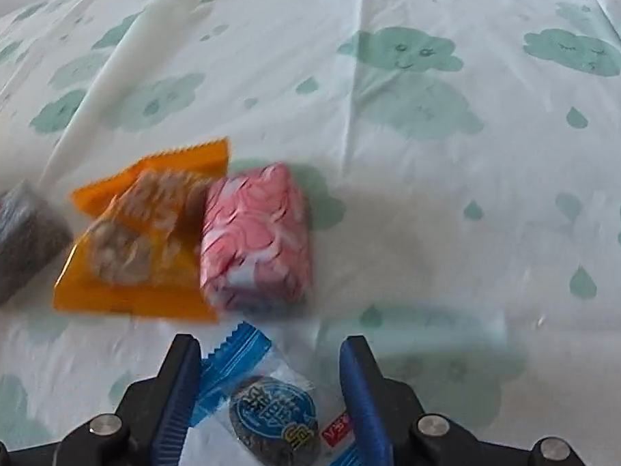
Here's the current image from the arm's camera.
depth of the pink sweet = 13.0 cm
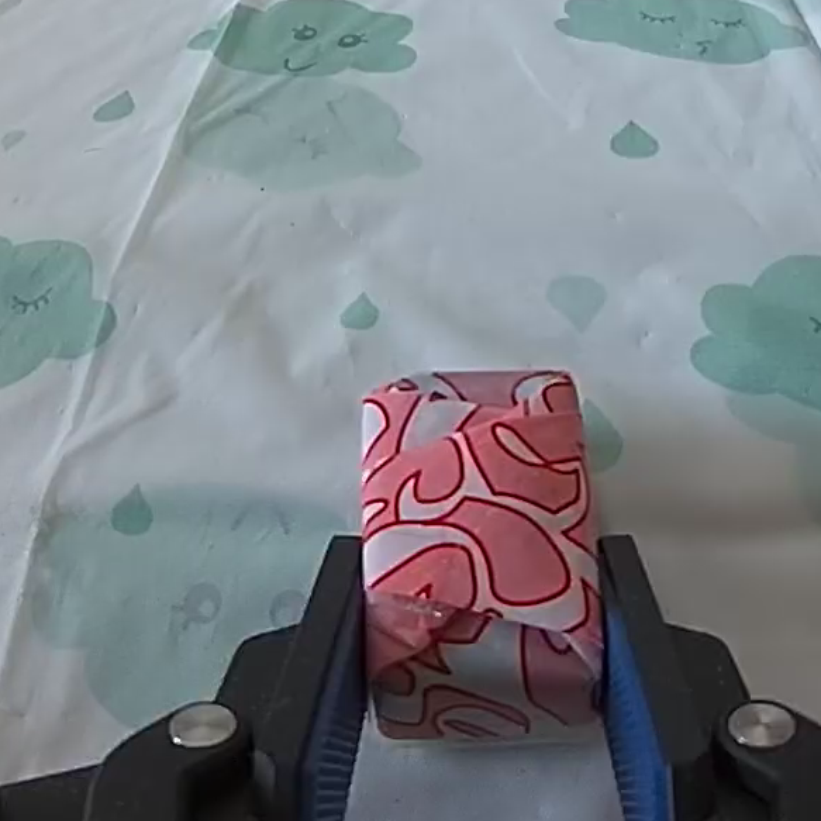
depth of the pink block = 10.7 cm
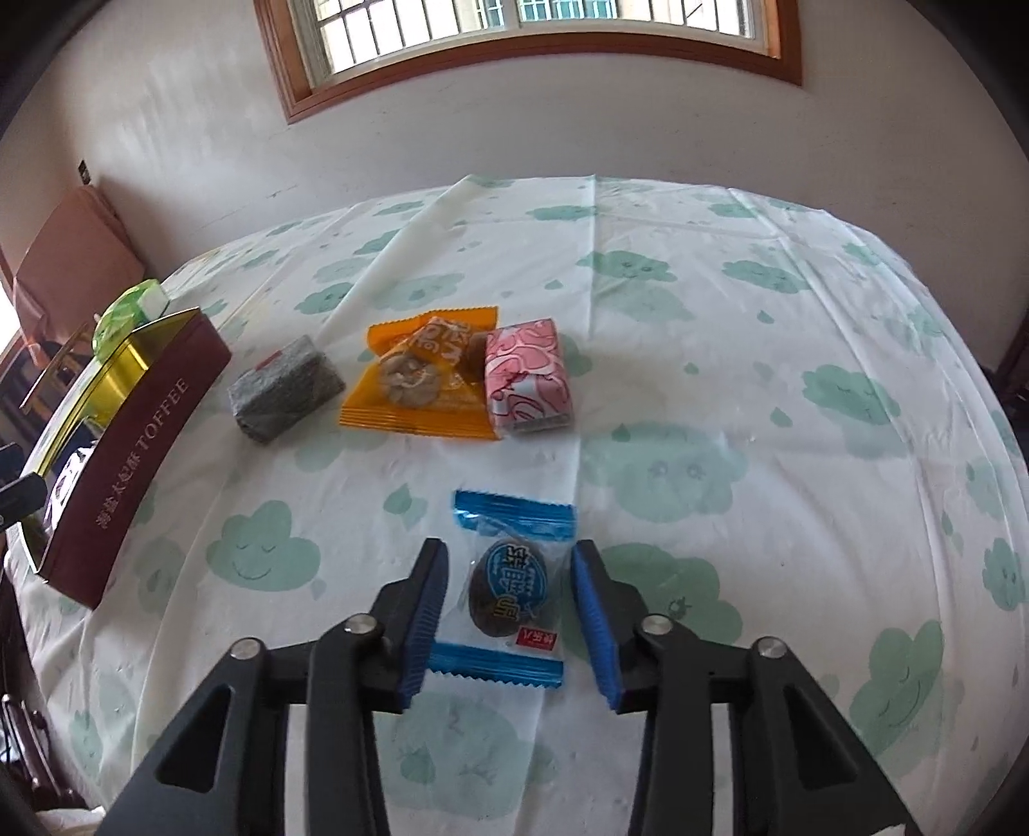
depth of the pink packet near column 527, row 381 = 15.0 cm
